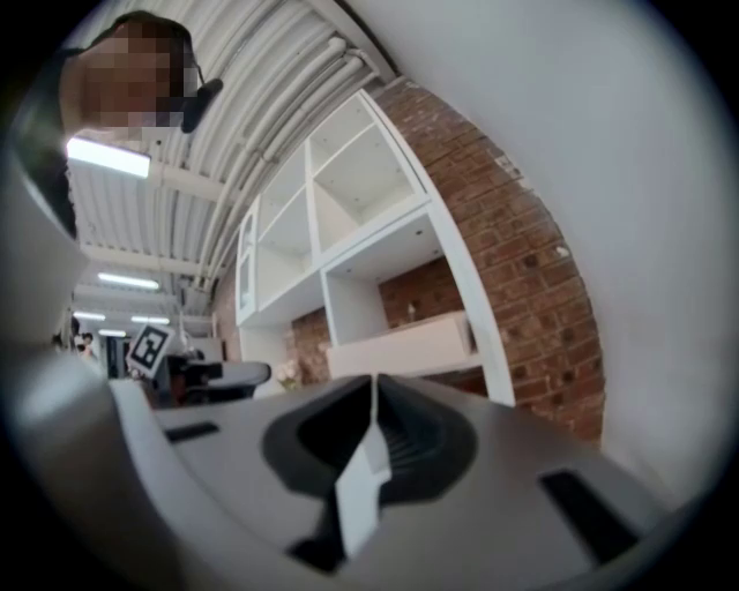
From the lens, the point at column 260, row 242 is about 64.8 centimetres away.
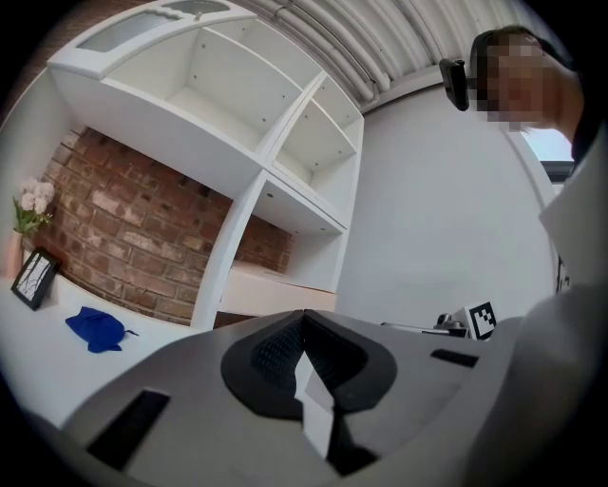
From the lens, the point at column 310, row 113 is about 35.5 centimetres away.
